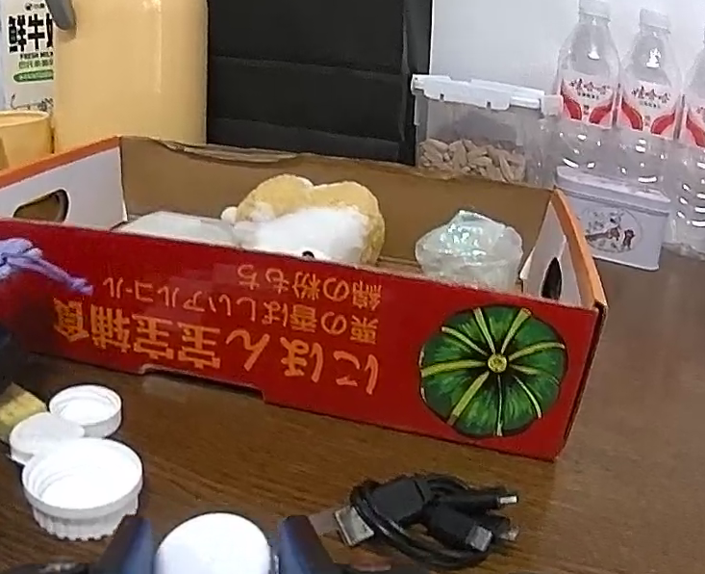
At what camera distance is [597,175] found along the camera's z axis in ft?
2.049

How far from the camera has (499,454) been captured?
29.2cm

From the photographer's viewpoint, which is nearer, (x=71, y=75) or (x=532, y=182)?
(x=71, y=75)

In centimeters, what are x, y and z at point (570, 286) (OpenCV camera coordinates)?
(10.4, -0.2, 33.0)

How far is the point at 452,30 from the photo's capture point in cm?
70.4

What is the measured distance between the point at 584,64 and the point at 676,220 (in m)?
0.171

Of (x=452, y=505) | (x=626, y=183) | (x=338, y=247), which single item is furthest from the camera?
(x=626, y=183)

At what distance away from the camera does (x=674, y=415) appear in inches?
13.49

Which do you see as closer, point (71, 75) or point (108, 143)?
point (108, 143)

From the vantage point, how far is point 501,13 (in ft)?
2.242

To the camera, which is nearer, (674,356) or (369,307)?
(369,307)

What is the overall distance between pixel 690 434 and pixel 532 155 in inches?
13.40

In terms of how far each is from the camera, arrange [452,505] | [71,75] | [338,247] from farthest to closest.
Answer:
[71,75] > [338,247] > [452,505]

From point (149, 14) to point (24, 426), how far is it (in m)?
0.412

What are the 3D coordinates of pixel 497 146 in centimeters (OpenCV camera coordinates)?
(12.6, -11.9, 59.5)

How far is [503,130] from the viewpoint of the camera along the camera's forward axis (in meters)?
0.587

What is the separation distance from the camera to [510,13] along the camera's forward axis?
26.78 inches

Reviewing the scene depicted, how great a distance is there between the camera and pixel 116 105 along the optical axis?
561 mm

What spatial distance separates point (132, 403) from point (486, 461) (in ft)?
0.503

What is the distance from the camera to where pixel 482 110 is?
1.930 ft

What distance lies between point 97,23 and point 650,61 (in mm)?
505

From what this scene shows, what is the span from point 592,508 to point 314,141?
0.478m

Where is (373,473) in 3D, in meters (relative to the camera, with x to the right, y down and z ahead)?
(0.009, 0.071, 0.271)
